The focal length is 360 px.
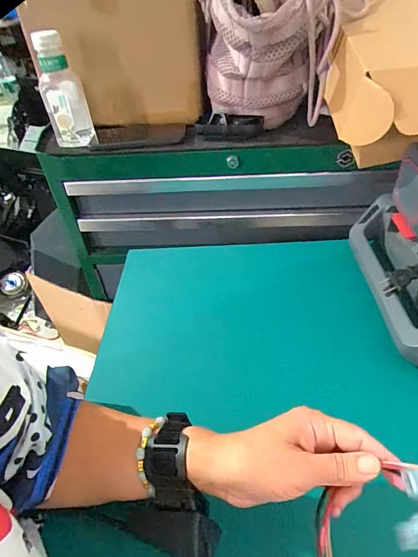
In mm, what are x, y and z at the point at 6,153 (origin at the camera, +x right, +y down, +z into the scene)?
(-855, -529, 1524)

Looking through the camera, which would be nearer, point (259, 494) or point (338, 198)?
point (259, 494)

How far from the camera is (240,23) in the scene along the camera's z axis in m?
0.451

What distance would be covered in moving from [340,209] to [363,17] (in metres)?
0.280

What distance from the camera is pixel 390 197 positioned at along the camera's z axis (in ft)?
1.680

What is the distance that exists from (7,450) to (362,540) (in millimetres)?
283

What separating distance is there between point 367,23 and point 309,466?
55.1 cm

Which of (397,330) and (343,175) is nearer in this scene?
(397,330)

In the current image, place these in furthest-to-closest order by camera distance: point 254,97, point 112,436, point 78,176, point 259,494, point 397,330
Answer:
point 78,176 → point 254,97 → point 397,330 → point 112,436 → point 259,494

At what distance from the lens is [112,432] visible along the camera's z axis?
307mm

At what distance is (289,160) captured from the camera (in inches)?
22.83

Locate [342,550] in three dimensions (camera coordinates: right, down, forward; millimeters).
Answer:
(106, 216, 287)

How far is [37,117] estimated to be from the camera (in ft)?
5.054

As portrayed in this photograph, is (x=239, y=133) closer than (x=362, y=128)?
No

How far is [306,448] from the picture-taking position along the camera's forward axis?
0.862ft

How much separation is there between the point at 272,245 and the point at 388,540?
0.399 m

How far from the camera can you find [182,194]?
0.633 metres

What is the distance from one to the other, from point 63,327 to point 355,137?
83.8 centimetres

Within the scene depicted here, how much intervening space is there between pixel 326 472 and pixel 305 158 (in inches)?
18.41

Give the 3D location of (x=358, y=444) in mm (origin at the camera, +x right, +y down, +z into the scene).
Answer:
(107, 119, 259)

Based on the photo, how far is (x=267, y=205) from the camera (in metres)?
0.653

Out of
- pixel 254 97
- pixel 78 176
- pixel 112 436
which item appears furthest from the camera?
pixel 78 176

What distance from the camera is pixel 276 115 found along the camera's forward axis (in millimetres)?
607
